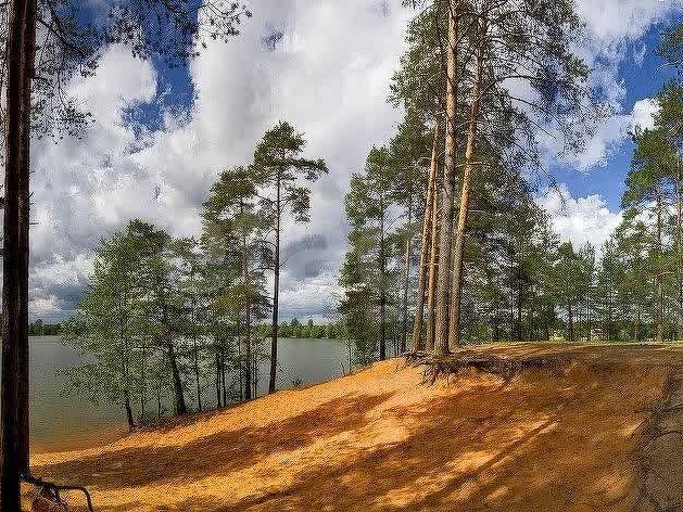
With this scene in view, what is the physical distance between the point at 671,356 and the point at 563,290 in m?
29.0

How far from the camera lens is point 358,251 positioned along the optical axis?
83.4ft

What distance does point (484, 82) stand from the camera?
11.1 metres

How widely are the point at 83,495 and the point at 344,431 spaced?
495cm

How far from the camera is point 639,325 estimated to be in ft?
134

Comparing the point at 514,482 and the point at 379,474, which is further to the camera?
the point at 379,474

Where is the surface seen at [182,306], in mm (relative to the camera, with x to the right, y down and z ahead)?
(-8023, 2531, 21228)

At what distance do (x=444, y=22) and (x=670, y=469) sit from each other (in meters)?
10.3

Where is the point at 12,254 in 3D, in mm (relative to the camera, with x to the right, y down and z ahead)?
(-3670, -20, 4572)

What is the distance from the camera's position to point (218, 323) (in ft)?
72.8

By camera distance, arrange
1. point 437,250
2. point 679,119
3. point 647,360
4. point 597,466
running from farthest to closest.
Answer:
point 437,250 > point 679,119 > point 647,360 > point 597,466

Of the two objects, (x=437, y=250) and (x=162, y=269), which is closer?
(x=437, y=250)

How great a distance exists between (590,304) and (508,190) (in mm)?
35639

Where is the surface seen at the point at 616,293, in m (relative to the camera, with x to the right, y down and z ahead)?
(24.94, 3.41, 41.27)

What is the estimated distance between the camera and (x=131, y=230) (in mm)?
21085

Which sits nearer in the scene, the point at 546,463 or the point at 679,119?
the point at 546,463

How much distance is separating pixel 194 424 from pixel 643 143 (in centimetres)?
2285

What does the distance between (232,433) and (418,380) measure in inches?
215

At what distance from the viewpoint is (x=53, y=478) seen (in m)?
8.83

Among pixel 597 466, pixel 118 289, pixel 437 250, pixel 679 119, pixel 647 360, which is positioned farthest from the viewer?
pixel 118 289

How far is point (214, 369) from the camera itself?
971 inches

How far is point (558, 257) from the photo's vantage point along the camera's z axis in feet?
106

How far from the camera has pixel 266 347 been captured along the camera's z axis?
2656cm
